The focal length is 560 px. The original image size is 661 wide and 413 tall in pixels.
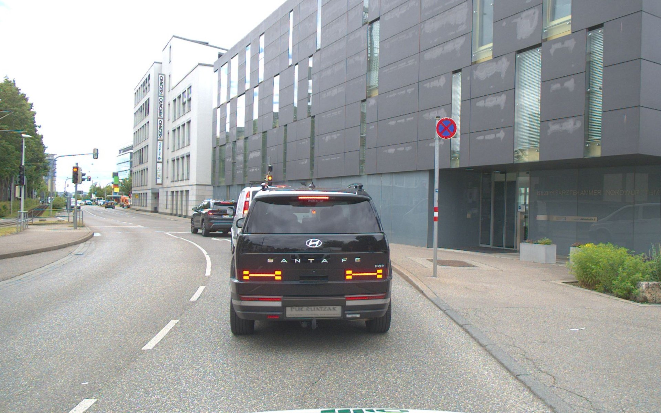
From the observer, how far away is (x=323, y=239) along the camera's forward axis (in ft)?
18.4

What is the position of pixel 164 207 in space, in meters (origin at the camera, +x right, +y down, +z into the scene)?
(-21.90, 0.55, 71.00)

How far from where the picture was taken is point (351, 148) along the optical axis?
2594 centimetres

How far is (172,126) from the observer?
2649 inches

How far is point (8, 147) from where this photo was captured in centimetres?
5138

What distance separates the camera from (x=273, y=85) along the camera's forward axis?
35.6 metres

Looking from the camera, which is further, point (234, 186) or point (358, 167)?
point (234, 186)

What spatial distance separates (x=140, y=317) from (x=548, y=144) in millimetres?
12100

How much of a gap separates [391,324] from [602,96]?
1047 cm

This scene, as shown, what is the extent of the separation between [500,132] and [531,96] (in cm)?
140

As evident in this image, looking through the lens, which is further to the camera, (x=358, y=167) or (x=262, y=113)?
(x=262, y=113)

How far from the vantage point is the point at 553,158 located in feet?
50.5

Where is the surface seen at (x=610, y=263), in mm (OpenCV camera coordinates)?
(4946, 1033, 10023)

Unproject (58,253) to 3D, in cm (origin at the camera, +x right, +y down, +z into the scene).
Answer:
(-872, 152, 1749)

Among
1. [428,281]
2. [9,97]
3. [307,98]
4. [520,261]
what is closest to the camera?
[428,281]

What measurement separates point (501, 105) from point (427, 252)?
16.1 ft

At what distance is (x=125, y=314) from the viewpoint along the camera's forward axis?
781cm

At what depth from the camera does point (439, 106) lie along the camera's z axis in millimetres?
20080

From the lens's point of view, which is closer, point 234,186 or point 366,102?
point 366,102

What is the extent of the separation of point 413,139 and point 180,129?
45.6 m

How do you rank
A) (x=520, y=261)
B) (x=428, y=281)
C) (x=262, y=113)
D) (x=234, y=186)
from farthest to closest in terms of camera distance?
1. (x=234, y=186)
2. (x=262, y=113)
3. (x=520, y=261)
4. (x=428, y=281)

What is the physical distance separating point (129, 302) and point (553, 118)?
11947mm

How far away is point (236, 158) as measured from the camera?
140 ft
